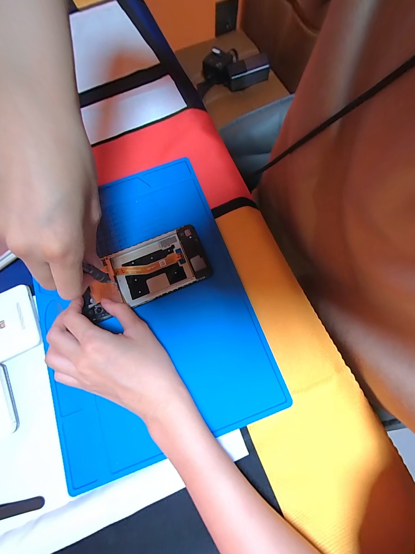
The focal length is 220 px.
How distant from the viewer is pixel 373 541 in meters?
0.196

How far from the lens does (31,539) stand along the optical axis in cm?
19.9

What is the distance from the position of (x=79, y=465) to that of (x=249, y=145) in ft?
2.062

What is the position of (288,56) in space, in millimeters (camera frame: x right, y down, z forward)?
(249, -678, 678)

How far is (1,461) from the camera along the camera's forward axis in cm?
21.6

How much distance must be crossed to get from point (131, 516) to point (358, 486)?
0.682 ft

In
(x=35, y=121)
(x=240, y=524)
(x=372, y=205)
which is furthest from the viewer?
(x=372, y=205)

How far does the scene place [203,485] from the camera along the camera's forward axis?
167mm

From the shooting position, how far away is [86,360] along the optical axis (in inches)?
7.39

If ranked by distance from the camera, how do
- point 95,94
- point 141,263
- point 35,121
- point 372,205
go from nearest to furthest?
point 35,121, point 372,205, point 141,263, point 95,94

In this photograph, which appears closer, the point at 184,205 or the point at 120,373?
the point at 120,373

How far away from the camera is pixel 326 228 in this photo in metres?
0.277

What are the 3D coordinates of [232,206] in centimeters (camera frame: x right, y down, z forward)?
(3.1, -9.0, 27.9)

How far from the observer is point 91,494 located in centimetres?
20.5

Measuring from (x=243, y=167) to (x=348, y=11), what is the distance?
41.0 cm

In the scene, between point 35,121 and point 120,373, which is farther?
point 120,373

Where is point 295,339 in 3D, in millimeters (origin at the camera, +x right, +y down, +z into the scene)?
(95, 67, 238)

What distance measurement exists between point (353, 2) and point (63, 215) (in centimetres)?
22.7

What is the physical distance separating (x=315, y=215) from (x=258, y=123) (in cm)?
35.5

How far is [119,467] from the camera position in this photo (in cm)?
21.1

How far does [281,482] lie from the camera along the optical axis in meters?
0.208

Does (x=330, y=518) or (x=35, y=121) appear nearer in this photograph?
(x=35, y=121)

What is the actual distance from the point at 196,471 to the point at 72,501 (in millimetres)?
136
